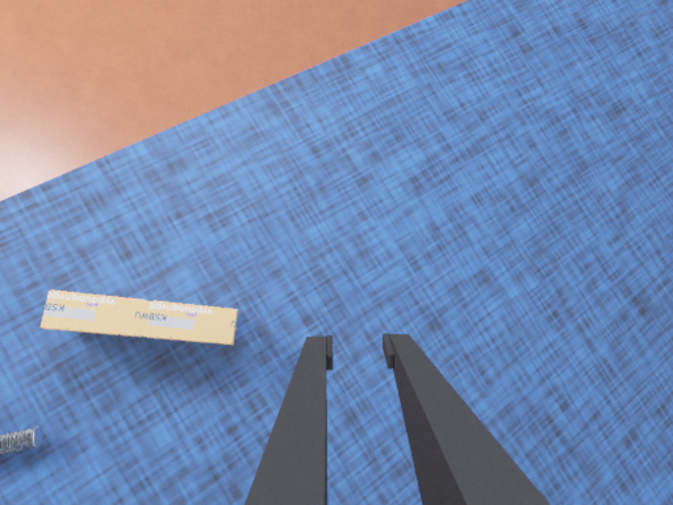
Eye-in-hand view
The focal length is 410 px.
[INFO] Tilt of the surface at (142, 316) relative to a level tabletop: 0°
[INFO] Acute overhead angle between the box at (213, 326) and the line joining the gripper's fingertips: 7°
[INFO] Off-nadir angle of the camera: 17°
